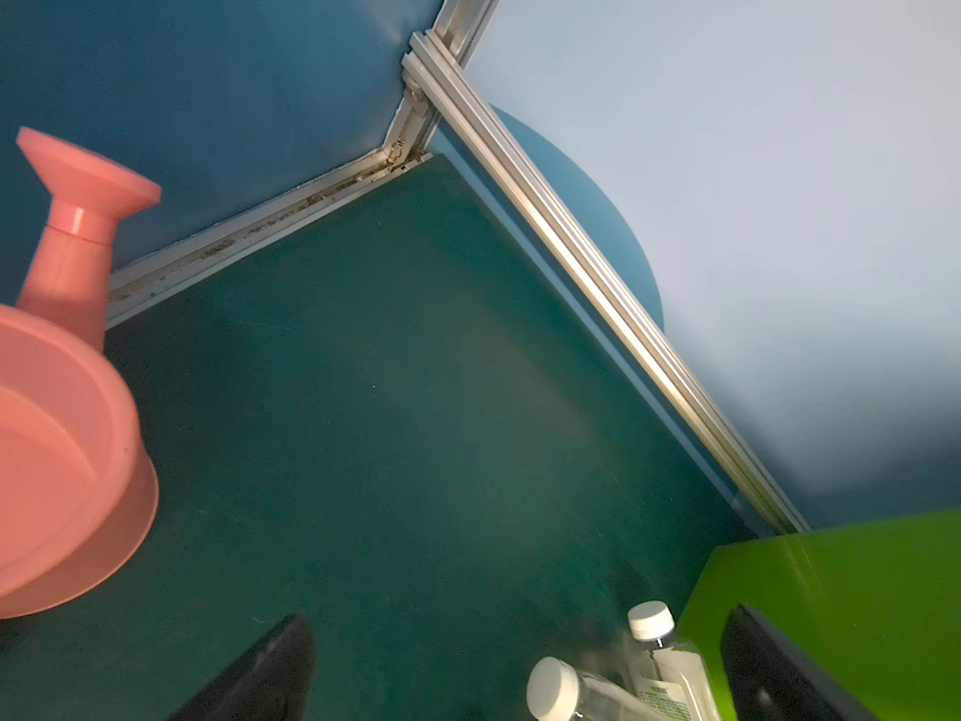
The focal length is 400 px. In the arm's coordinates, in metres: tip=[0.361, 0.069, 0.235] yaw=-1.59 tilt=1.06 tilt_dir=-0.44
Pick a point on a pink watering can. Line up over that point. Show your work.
Pink watering can: pixel (37, 436)
Spot straight below the gripper: (298, 616)
Error right in the picture ≈ -0.113 m
Error up in the picture ≈ 0.052 m
Picture right, in the arm's axes = (cos(yaw), sin(yaw)) = (cos(-1.59), sin(-1.59)) = (-0.019, -1.000)
Picture up, in the arm's axes = (-sin(yaw), cos(yaw)) = (1.000, -0.019)
Move = error right × picture right + error up × picture up = -0.113 × (-0.019, -1.000) + 0.052 × (1.000, -0.019) = (0.054, 0.112) m
Goal = tip + move = (0.361, 0.069) + (0.054, 0.112) = (0.415, 0.181) m
Distance to move = √(0.054² + 0.112²) = 0.124 m
Lined up already (within 0.02 m)? 0.124 ≥ 0.02, so no
